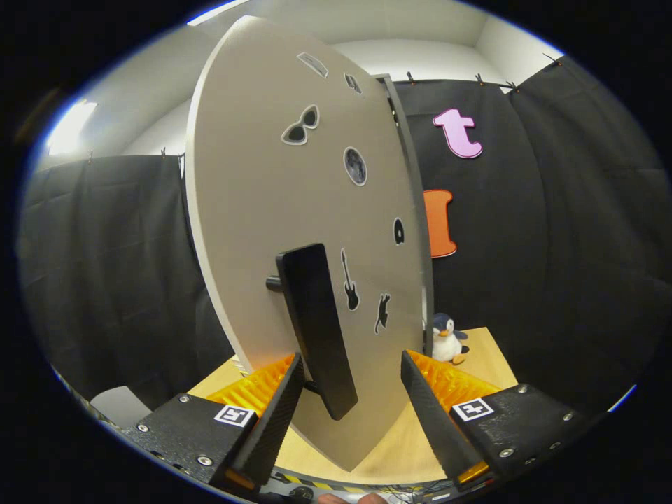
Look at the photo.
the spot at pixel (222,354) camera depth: 41.4 inches
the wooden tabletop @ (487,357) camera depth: 21.1 inches
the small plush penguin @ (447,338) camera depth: 24.6 inches
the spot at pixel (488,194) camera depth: 29.0 inches
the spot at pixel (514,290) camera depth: 29.6 inches
